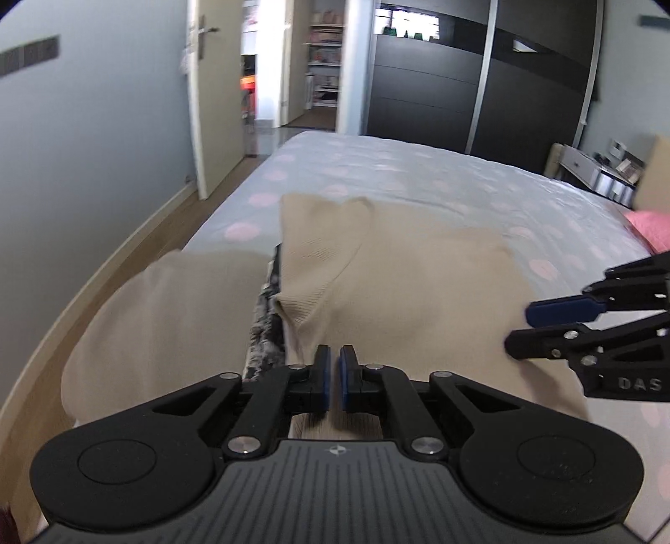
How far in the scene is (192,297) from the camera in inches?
13.59

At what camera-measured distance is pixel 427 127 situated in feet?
6.48

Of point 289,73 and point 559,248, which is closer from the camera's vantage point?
point 559,248

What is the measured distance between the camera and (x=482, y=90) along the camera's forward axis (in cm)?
171.6

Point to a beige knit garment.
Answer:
(398, 284)

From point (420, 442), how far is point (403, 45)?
2.27 m

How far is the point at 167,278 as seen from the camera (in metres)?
0.36

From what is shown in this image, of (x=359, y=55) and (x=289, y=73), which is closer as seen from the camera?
(x=359, y=55)

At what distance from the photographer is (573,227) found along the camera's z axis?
0.81 metres

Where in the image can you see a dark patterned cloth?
[264,330]

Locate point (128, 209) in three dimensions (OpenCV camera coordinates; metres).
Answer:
(-0.977, -0.325, 1.198)

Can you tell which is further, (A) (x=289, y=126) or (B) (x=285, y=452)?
(A) (x=289, y=126)

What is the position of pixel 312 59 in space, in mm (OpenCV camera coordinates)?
(-326, -2879, 3350)

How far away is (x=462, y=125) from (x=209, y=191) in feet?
5.81

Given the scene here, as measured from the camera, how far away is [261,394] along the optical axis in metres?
0.08

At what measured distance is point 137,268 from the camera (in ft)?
3.97

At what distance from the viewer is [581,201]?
104.8cm

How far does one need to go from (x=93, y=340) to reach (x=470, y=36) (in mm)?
2413

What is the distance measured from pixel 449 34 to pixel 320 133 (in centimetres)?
136.6
